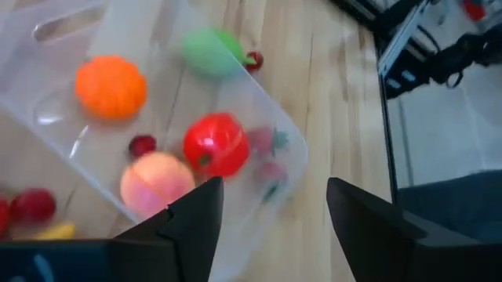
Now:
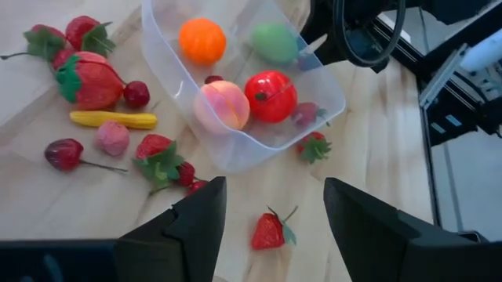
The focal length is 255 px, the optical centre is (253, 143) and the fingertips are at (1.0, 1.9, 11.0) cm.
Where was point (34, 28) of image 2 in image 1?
out of view
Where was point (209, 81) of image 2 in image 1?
[134, 155]
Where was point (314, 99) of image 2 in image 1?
[269, 121]
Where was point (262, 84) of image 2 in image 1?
[205, 146]
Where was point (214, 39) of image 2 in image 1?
[129, 91]
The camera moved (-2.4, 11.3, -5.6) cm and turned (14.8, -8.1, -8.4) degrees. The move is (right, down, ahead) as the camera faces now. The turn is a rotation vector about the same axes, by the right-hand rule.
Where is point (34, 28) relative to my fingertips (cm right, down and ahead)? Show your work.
Match in image 1: out of view, so can't triangulate
Estimated depth ≈ 20.9 cm
Right of the camera ≈ -18.1 cm
Down from the camera ≈ -9.6 cm
Offset = (right, down, depth) − fingertips = (-18.1, -9.6, 20.9) − (1.0, 1.9, 11.0) = (-19.1, -11.5, 9.9) cm
Between the fingers? no
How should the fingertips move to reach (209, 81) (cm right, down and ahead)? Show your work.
Match in image 1: (134, 155)
Lens distortion: small
Corrected for the turn = (134, 155) rotated by (-14.8, 8.1, 8.4) degrees = (167, 206)
Parallax in y = 206 − 81 = 125 px
Pixels from centre = 206 − 143 = 63 px
Depth = (focal length × move down − pixels from centre × move ahead) / parallax = (255 × 11.3 − 63 × (-5.6)) / 125 = (2881.5 − (-352.8)) / 125 = 3234.3 / 125 = 25.9 cm
Right of the camera = (x − centre x) × depth / focal length = (209 − 253) × 25.9 / 255 = -4.5 cm
Down from the camera = (y − centre y) × depth / focal length = (81 − 143) × 25.9 / 255 = -6.3 cm
Offset = (right, down, depth) − fingertips = (-4.5, -6.3, 25.9) − (1.0, 1.9, 11.0) = (-5.5, -8.2, 14.9) cm
Between the fingers? no
